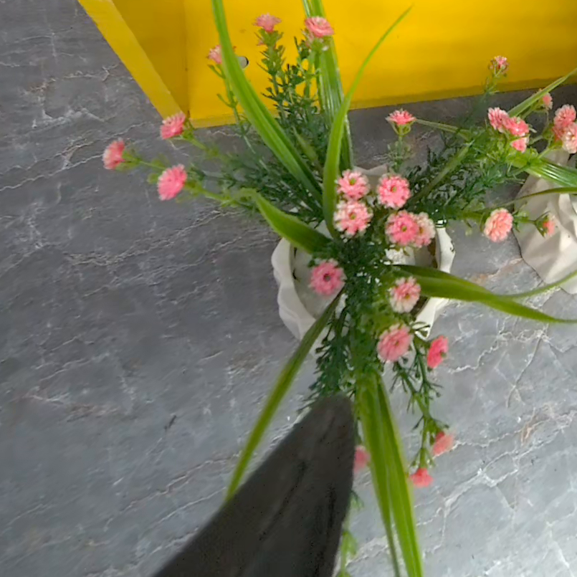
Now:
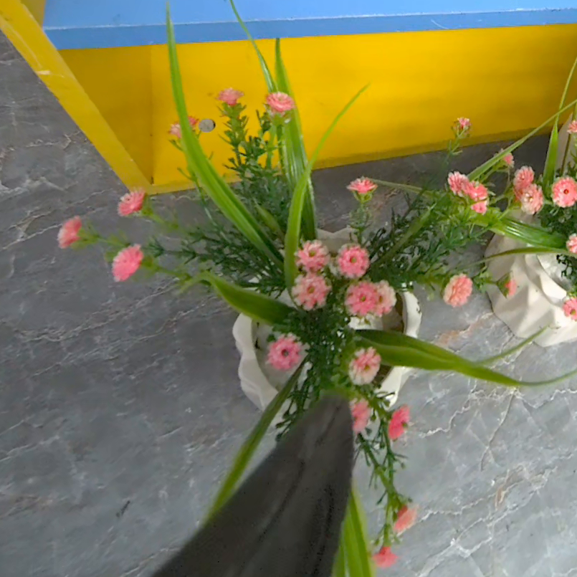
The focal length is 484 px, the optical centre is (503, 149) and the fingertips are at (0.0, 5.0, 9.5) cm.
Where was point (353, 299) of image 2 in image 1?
[393, 228]
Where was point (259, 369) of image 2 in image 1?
[297, 298]
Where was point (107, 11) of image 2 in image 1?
out of view
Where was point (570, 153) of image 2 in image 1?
out of view
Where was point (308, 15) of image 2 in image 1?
out of view
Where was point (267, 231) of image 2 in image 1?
[306, 162]
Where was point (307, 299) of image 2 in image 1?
[349, 225]
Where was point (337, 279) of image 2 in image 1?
[378, 208]
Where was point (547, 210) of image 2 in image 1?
out of view
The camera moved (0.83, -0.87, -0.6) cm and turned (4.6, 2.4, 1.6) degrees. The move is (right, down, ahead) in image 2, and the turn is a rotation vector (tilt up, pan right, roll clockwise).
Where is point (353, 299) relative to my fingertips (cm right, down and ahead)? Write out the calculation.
In image 1: (393, 228)
Lens distortion: small, but non-square pixels can throw off triangulation
Estimated depth ≈ 16.1 cm
Right of the camera ≈ -5.0 cm
Down from the camera ≈ 4.7 cm
From the fingertips = (right, down, depth) - fingertips = (-5.0, 4.7, 16.1) - (0.0, 5.0, 9.5) = (-5.0, -0.3, 6.6) cm
Between the fingers? no
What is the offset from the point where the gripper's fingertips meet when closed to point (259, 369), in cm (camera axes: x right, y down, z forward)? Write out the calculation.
In image 1: (297, 298)
Lens distortion: small, but non-square pixels can throw off triangulation
Estimated depth ≈ 21.0 cm
Right of the camera ≈ -10.6 cm
Down from the camera ≈ 9.0 cm
From the fingertips = (right, down, depth) - fingertips = (-10.6, 9.0, 21.0) - (0.0, 5.0, 9.5) = (-10.6, 4.0, 11.5) cm
Between the fingers? no
